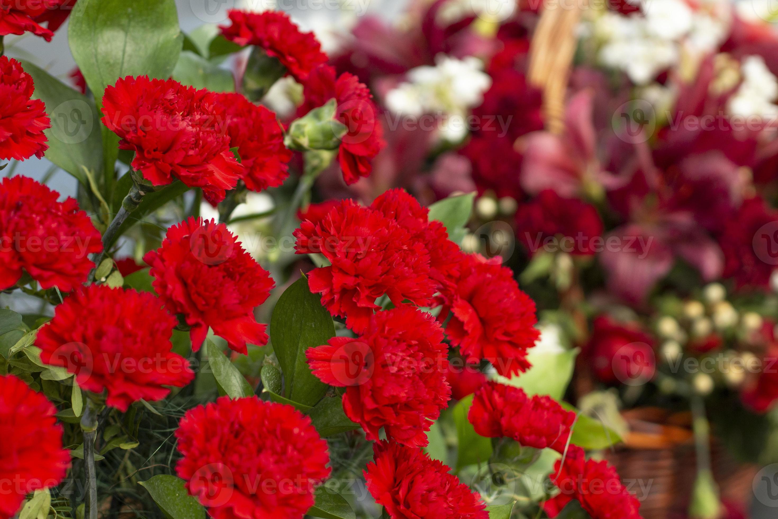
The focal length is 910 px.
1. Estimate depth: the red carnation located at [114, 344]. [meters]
Approximately 0.383 m.
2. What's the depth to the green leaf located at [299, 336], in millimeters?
I'd say 486 mm.
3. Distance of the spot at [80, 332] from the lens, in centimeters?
The spot at [80, 332] sits about 38.8 cm away.
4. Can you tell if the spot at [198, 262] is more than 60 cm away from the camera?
Nope.
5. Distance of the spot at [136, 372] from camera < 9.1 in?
Nope.
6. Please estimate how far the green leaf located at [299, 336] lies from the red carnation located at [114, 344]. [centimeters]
12.3 cm
